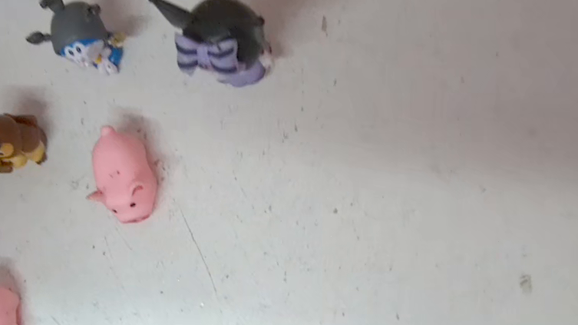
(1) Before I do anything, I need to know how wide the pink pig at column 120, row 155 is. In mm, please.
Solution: 33 mm, roughly.
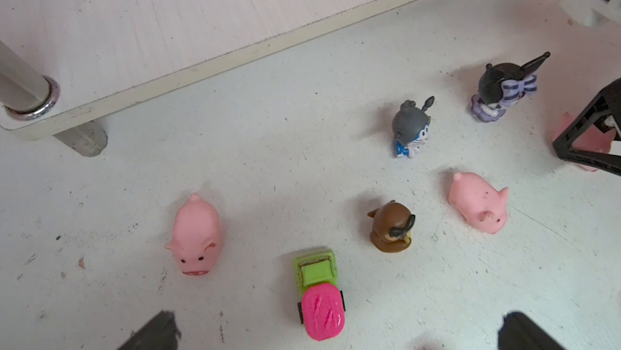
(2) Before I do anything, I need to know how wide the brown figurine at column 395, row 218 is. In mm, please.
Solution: 28 mm, roughly.
